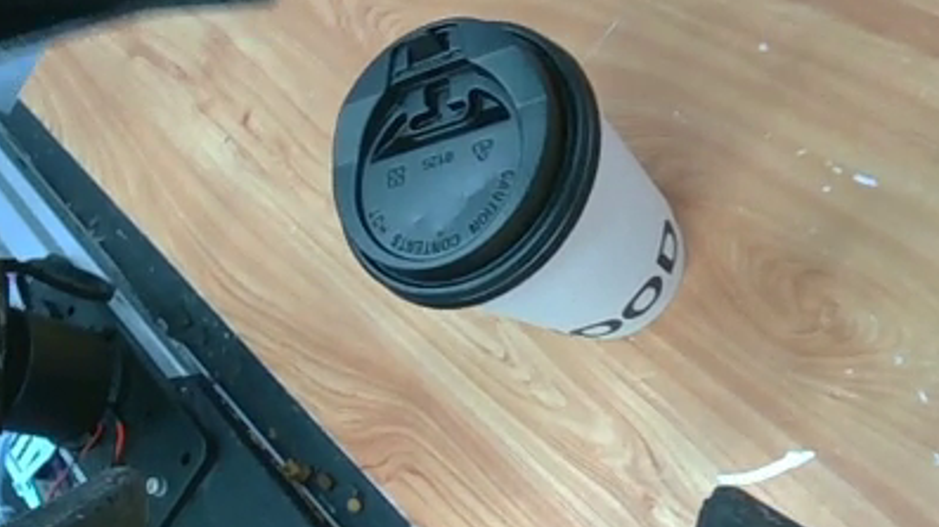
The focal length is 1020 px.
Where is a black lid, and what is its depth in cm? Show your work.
Position in the image: (467, 142)
Endpoints: (467, 20), (467, 306)
Size in pixels = 306 - 20 = 286 px
Real size ≈ 8.5 cm
Depth = focal length * real size / size in pixels = 1020 * 8.5 / 286 = 30.3 cm
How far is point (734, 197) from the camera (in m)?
0.38
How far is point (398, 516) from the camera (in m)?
0.45
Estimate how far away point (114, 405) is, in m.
0.53
